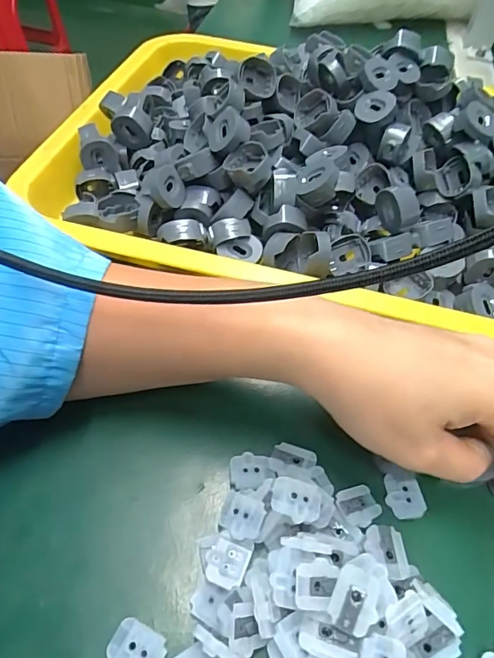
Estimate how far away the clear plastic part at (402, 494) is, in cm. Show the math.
Edge pixels: (398, 475), (399, 520)
True size ≈ 2.1 cm
Size in pixels = √((399 - 398)² + (520 - 475)²) = 45 px
Focal length ≈ 460 px
Distance = focal length × true size / size in pixels = 460 × 2.1 / 45 = 21.5 cm
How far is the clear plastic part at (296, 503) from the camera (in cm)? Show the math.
Edge pixels: (270, 500), (321, 500)
True size ≈ 2.2 cm
Size in pixels = 321 - 270 = 51 px
Distance = focal length × true size / size in pixels = 460 × 2.2 / 51 = 19.8 cm
